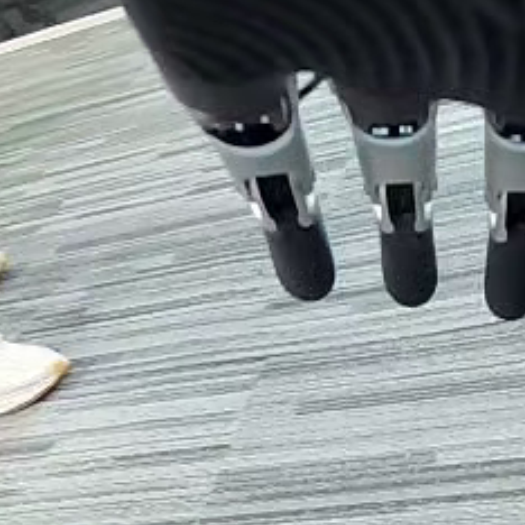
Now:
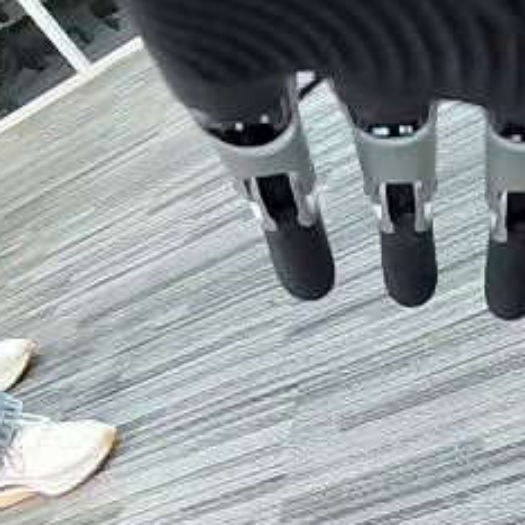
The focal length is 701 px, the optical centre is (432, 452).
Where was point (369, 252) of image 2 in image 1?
[367, 244]
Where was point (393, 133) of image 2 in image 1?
on the gripper
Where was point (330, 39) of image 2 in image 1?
on the gripper
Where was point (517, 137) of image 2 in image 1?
on the gripper
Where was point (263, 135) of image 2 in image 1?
on the gripper
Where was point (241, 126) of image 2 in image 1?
on the gripper
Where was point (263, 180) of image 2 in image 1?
on the gripper
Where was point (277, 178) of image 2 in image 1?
on the gripper
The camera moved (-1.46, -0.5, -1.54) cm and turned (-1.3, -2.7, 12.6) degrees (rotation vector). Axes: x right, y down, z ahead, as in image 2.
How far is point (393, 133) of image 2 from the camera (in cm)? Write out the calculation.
Same point in image 1: it moves with the camera, so can't triangulate
Depth ≈ 14.1 cm
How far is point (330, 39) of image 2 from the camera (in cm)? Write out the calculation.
Same point in image 1: it moves with the camera, so can't triangulate
Depth ≈ 8.0 cm
